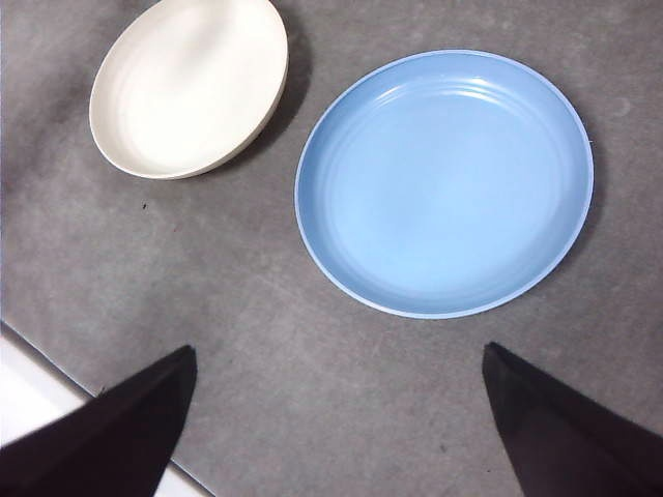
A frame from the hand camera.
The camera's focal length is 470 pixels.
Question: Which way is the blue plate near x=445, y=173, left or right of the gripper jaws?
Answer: Right

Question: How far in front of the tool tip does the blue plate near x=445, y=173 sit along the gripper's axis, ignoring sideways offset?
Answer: 9.2 in

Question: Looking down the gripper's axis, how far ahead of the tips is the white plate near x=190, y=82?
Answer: 14.0 in

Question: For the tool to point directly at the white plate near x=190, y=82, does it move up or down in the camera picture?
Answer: Up

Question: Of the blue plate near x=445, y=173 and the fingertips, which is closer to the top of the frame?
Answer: The blue plate near x=445, y=173

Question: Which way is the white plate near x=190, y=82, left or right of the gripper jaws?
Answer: Left

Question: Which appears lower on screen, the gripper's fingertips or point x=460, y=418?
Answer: Point x=460, y=418

